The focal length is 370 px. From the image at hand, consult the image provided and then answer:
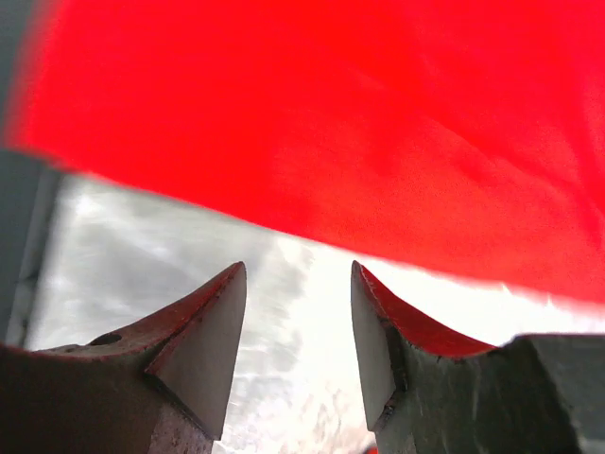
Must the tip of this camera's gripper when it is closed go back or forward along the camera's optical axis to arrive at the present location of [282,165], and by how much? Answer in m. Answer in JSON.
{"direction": "forward", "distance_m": 0.029}

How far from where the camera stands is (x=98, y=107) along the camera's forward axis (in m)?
0.139

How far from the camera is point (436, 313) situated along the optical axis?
27.8 cm

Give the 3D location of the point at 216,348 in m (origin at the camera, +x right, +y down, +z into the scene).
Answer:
(-0.026, 0.034, 0.103)

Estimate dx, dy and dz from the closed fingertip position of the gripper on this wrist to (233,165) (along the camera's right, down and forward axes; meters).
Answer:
(-0.029, -0.046, 0.020)

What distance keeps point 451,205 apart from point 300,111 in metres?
0.119

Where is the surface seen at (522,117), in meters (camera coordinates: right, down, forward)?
(0.127, -0.064, 0.220)

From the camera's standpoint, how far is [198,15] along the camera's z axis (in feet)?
0.452

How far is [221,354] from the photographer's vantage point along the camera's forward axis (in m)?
0.109

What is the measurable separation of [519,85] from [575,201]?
124 millimetres

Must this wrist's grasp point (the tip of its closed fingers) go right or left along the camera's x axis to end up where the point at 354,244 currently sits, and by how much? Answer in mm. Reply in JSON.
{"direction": "right", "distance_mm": 32}

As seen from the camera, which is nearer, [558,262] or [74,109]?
[74,109]

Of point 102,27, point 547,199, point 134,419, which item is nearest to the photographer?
point 134,419

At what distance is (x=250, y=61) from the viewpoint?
152mm

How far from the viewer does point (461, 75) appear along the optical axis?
0.631 feet

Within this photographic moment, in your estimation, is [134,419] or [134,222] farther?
[134,222]

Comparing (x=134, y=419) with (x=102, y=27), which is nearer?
(x=134, y=419)

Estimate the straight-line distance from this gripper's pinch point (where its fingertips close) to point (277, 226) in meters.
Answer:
0.049

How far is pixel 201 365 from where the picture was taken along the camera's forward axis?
0.296ft

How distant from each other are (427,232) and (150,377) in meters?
0.202

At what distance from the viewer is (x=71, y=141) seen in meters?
0.141

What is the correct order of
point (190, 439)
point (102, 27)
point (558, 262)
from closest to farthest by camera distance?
point (190, 439) < point (102, 27) < point (558, 262)

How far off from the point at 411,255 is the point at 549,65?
13.5 cm

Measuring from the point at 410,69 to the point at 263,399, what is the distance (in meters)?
0.222

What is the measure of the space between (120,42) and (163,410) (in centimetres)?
12.6

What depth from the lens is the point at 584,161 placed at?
25.9 cm

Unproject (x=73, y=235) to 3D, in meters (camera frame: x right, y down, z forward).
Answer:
(-0.101, 0.005, 0.158)
